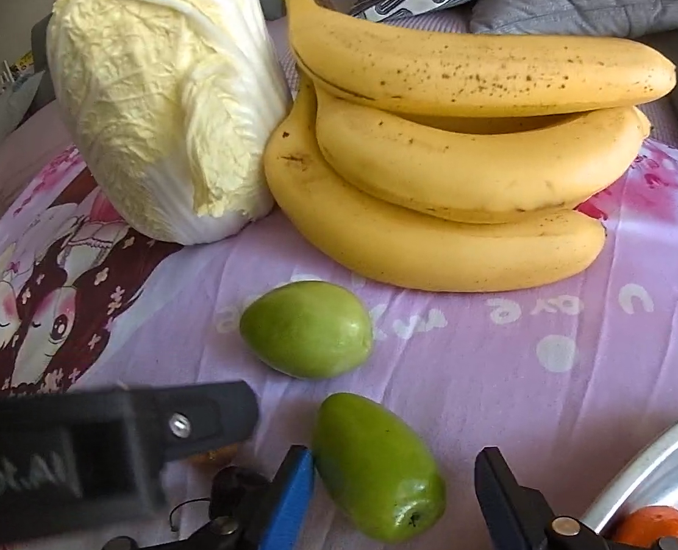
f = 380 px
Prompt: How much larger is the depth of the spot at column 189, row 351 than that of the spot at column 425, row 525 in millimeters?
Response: 75

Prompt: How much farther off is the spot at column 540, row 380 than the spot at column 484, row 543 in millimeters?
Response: 31

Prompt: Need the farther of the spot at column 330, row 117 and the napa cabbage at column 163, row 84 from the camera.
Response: spot at column 330, row 117

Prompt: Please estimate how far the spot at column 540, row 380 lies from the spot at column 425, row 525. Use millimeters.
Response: 74

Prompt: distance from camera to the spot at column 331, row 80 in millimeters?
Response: 136

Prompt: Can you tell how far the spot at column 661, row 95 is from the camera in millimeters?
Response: 112

